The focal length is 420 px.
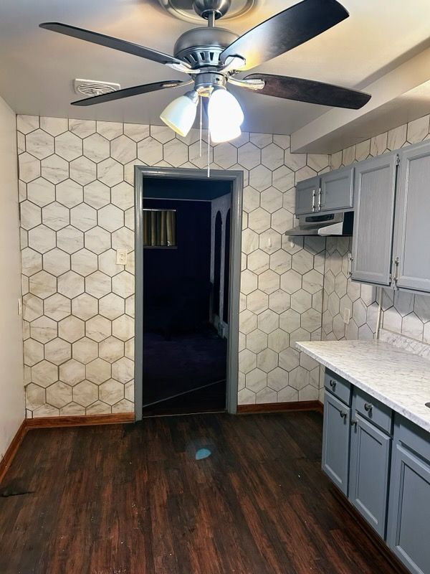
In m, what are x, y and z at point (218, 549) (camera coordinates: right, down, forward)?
(0.02, 1.31, 2.12)

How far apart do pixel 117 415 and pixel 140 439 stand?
0.38 meters

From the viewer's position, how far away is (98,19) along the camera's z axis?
1.75 meters

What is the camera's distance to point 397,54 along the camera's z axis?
6.70 feet

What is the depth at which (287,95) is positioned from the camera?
1.67m

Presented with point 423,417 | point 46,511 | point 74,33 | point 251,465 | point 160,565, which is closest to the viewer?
point 74,33

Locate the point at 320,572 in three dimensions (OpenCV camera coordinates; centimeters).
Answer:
(49, 133, 198)

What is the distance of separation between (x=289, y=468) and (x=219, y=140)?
7.35 feet

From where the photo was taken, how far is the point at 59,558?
204cm

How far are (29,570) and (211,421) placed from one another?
187cm

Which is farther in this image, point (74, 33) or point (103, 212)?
point (103, 212)

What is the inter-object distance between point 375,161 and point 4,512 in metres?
2.90

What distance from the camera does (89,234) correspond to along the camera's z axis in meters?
3.38

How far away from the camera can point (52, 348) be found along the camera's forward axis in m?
3.40

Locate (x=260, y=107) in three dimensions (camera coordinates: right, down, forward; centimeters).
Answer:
(31, -121, 286)

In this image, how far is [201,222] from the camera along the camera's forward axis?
761 centimetres

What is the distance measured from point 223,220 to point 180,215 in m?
1.16

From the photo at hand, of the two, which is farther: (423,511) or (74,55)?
(74,55)

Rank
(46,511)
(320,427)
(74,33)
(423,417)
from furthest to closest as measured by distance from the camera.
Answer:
(320,427) > (46,511) > (423,417) > (74,33)

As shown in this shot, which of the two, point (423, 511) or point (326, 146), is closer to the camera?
point (423, 511)

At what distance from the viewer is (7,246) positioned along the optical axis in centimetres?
292

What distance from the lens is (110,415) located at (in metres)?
3.54

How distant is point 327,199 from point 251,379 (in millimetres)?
1711
